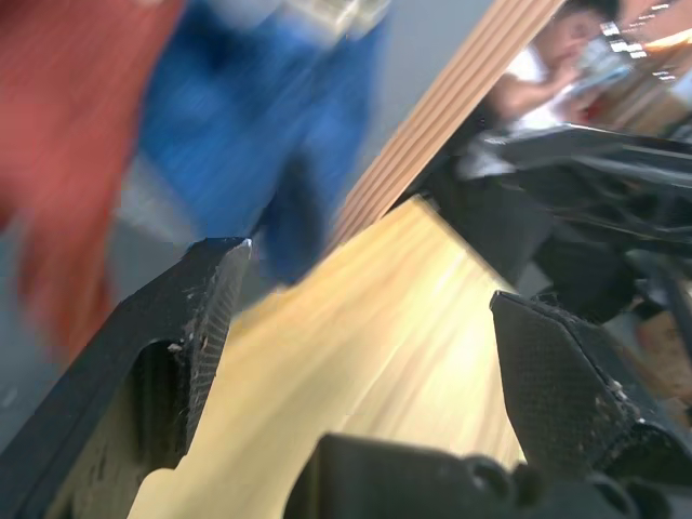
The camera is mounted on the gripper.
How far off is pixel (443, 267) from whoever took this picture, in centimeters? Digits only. 50.7
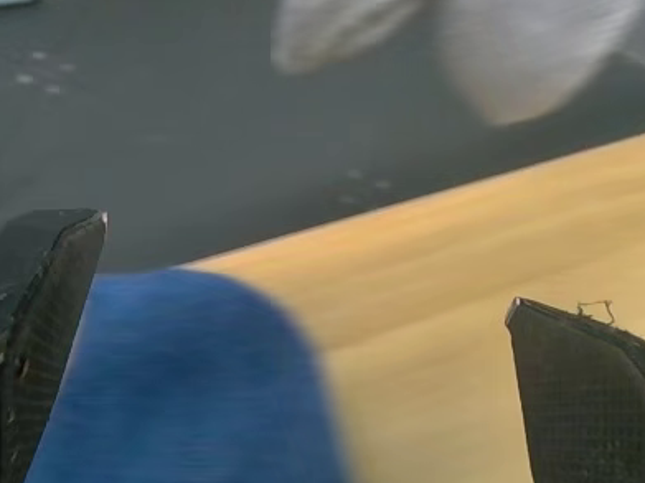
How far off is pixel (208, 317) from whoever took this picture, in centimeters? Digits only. 17.6
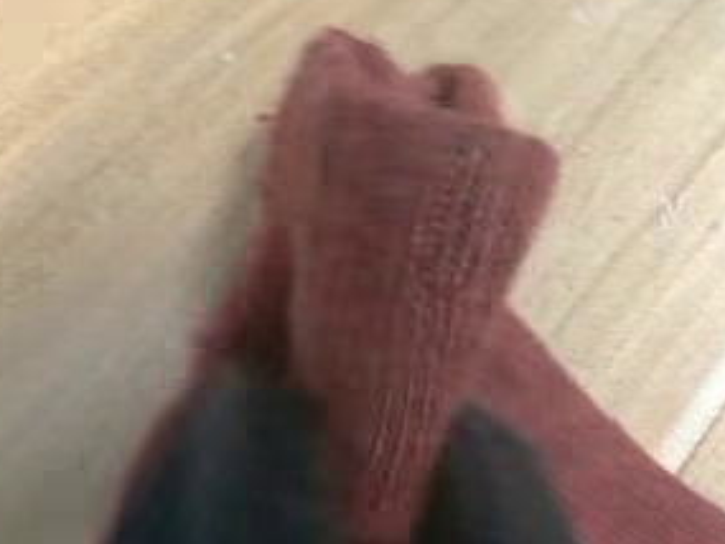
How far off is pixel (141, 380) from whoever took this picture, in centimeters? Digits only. 13.9
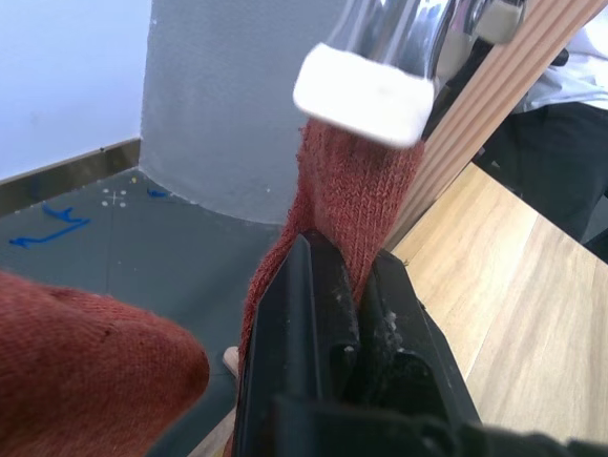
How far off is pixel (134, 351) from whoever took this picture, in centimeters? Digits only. 9.1
